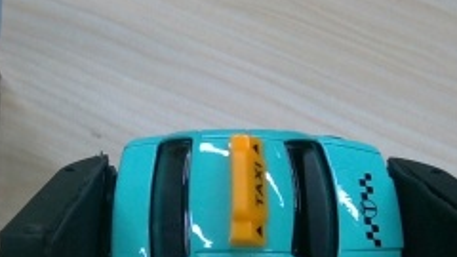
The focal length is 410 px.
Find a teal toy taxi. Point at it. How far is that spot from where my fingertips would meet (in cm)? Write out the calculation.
Where the fingertips would meet: pixel (243, 187), depth: about 11.2 cm
Teal toy taxi: pixel (258, 217), depth: about 7.5 cm
Forward = object depth - fingertip depth = 7.5 - 11.2 = -3.7 cm
Right of the fingertips: about 0.0 cm
Down from the fingertips: about 0.3 cm
Distance = sqrt(forward^2 + right^2 + down^2) = sqrt((-3.7)^2 + 0.0^2 + 0.3^2) = 3.7 cm
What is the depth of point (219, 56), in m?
0.234
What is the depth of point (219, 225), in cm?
7.7
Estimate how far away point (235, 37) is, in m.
0.241
